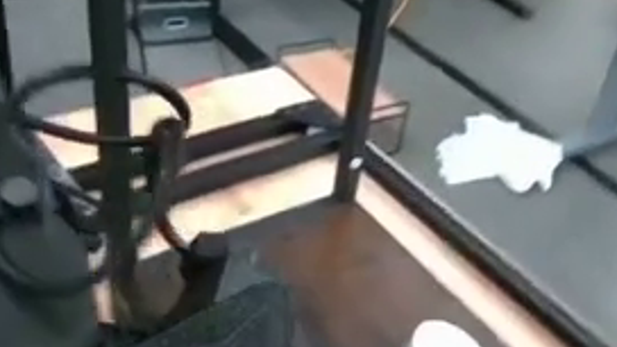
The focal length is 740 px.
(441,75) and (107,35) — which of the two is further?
(441,75)

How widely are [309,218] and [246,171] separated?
0.227 meters

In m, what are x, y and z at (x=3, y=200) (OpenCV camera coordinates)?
(-0.115, 0.011, 0.311)

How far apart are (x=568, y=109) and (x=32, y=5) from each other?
6.251ft

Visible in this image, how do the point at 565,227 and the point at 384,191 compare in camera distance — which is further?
the point at 565,227

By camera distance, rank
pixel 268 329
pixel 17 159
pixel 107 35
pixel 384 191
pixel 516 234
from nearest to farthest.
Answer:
pixel 268 329 < pixel 17 159 < pixel 107 35 < pixel 384 191 < pixel 516 234

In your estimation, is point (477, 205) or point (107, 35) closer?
point (107, 35)

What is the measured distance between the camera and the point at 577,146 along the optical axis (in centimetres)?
232.9

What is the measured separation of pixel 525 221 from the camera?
2.062m

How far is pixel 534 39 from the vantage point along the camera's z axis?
3.003 m

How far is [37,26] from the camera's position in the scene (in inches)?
104.51

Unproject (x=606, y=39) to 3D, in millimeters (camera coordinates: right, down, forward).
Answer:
(1324, -600, 3094)

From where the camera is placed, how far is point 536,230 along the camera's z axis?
203.8cm

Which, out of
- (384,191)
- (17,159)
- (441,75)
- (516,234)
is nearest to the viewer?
(17,159)

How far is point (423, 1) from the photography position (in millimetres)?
3170

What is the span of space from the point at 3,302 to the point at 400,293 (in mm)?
300

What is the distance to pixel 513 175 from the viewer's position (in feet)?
7.157

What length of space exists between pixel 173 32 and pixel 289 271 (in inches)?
84.70

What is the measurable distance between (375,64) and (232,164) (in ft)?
0.983

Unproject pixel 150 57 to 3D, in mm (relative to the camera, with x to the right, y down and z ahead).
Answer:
(-479, -365, 2472)

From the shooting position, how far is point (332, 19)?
2905mm

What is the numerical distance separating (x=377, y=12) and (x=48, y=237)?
0.291 meters

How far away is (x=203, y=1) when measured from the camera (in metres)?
2.689
